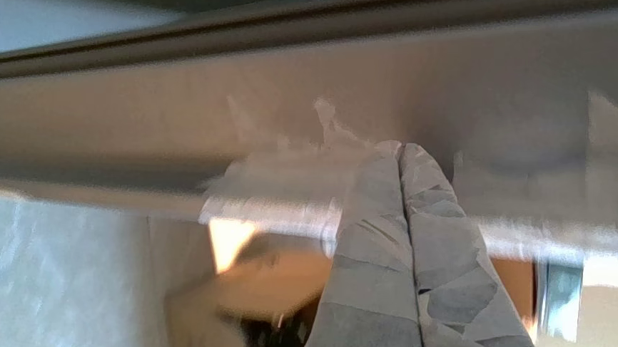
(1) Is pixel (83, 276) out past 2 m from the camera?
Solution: no
